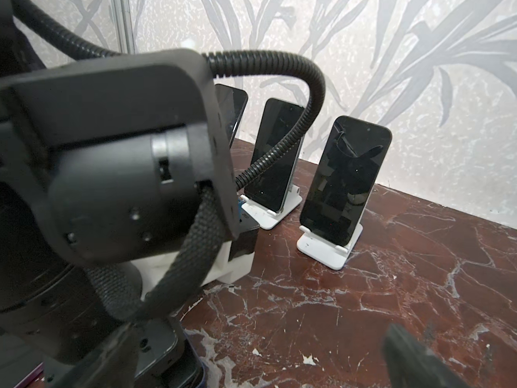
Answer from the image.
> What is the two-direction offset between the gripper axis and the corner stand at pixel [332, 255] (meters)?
Go 0.096 m right and 0.143 m down.
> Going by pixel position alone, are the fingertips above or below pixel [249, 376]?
In the picture, the fingertips are above pixel [249, 376].
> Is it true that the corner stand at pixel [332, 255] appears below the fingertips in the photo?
No.
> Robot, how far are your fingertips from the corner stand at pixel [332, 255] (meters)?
That's about 0.273 m.
